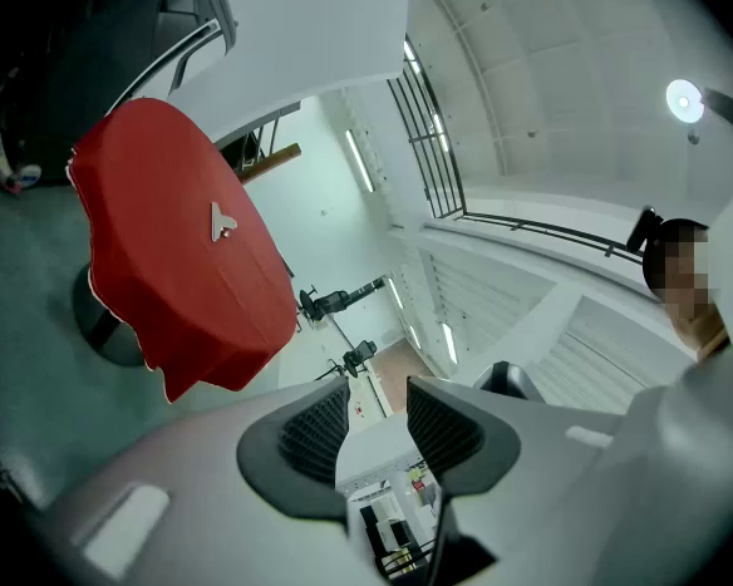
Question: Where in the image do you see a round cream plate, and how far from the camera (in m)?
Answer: not in the image

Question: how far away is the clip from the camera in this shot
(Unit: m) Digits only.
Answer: 0.50

